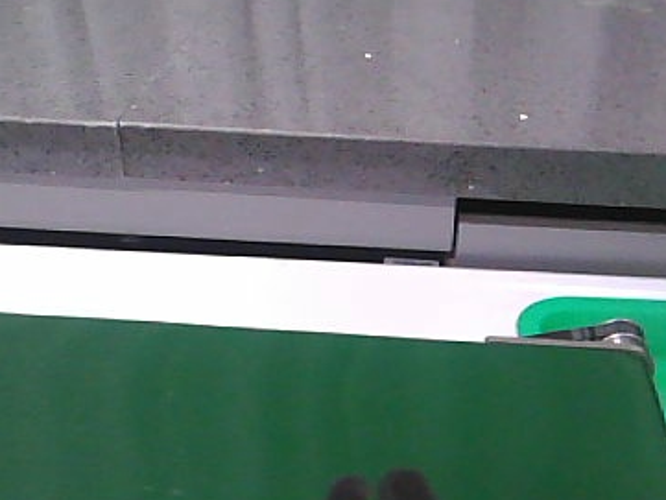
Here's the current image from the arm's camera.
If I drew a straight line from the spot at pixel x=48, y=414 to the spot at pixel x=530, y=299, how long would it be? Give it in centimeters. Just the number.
32.4
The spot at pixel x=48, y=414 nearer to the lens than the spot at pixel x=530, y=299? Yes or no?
Yes.
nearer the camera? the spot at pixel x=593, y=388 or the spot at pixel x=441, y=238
spot at pixel x=593, y=388
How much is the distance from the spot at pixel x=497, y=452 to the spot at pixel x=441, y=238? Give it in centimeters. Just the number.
27.7
